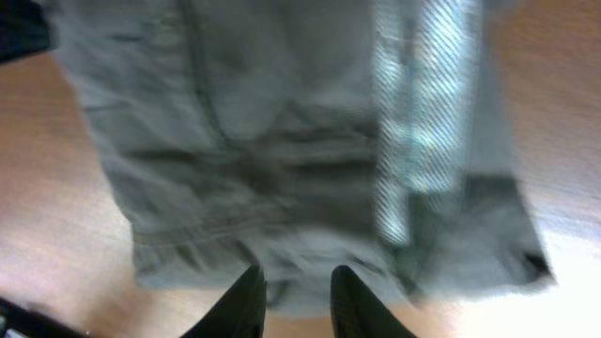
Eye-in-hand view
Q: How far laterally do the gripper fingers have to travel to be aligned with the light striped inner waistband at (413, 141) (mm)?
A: right by 64 millimetres
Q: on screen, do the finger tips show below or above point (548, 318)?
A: above
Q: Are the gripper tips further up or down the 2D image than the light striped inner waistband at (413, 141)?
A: down
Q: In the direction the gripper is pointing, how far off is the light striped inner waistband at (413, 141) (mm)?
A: about 90 millimetres
